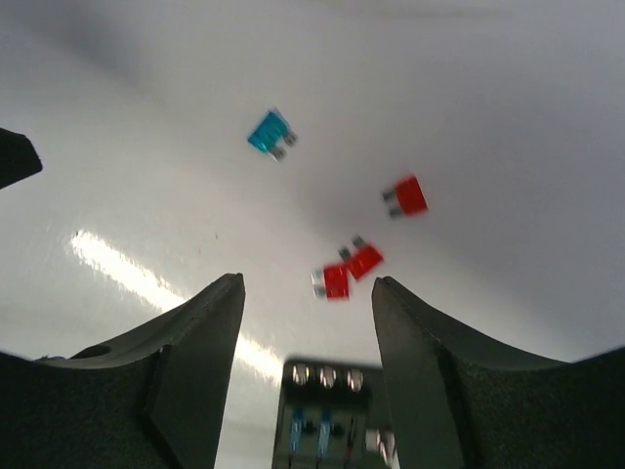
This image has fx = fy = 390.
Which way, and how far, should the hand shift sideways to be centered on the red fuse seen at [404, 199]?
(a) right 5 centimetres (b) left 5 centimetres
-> (a) right 5 centimetres
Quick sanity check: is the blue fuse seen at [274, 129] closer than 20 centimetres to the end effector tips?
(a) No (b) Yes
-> (b) Yes
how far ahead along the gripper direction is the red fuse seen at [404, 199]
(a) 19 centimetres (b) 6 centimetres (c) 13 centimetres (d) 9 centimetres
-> (b) 6 centimetres
